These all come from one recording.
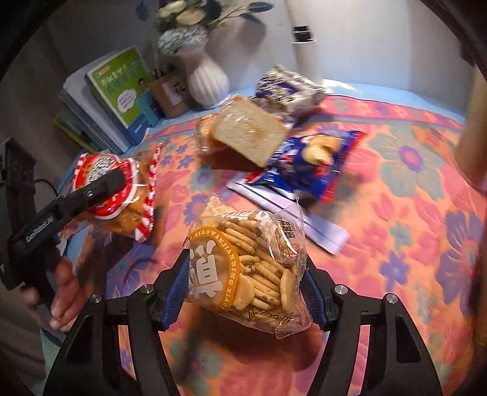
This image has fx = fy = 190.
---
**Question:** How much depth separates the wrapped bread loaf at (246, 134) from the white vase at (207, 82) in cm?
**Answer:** By about 15.9 centimetres.

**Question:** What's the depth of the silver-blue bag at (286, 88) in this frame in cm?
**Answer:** Looks like 21.8 centimetres.

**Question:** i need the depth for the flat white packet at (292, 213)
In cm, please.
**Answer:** Maybe 11.1 centimetres.

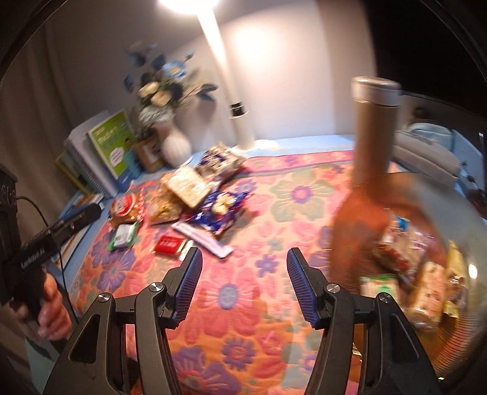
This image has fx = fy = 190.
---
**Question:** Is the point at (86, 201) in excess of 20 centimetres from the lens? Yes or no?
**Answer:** Yes

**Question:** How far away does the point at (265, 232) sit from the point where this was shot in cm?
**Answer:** Close to 28.8 centimetres.

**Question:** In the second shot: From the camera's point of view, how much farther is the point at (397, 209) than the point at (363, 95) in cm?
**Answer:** 4.8 centimetres.

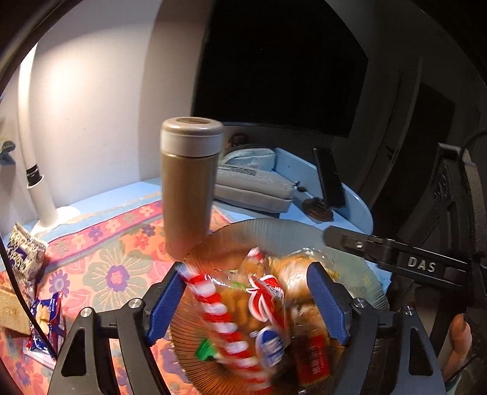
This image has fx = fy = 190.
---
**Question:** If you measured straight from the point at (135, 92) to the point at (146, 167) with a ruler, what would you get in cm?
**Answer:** Approximately 19.7 centimetres.

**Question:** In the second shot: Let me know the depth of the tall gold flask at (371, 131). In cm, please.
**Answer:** Somewhere near 19.5 centimetres.

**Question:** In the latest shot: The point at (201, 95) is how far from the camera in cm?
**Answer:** Maybe 30.8 centimetres.

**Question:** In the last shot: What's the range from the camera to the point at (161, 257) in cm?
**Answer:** Somewhere near 26.7 centimetres.

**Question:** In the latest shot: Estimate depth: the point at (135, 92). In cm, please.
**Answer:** Looks like 29.0 centimetres.

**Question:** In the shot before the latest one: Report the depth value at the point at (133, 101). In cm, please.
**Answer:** It's about 51.0 centimetres away.

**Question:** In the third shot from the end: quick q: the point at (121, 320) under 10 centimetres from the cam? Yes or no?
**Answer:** Yes

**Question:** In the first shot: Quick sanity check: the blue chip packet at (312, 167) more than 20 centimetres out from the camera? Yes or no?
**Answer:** No

